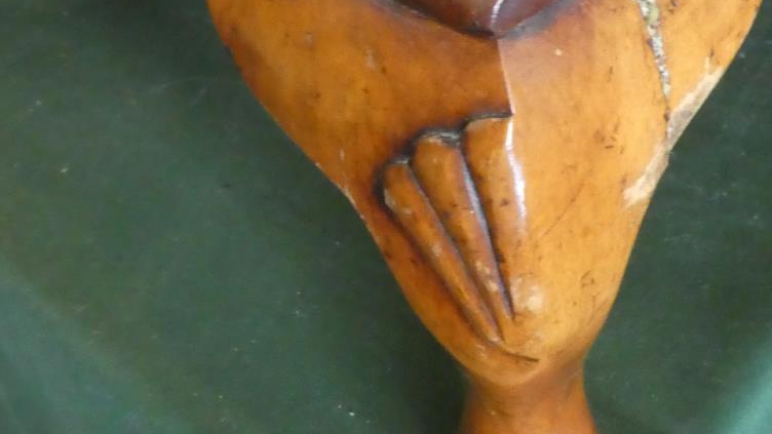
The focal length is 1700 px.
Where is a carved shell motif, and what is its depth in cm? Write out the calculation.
Position in the image: (459, 215)
Edges: (444, 129), (487, 342)
Span in the image = √((487 - 444)² + (342 - 129)²) = 217 px
True span ≈ 5.8 cm
Depth = focal length · true span / span in the image = 1700 · 5.8 / 217 = 45.4 cm
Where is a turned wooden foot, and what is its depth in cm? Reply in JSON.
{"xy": [505, 176], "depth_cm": 44.1}
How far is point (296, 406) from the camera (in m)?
0.625
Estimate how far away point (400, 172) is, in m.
0.468
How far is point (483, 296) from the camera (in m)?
0.465
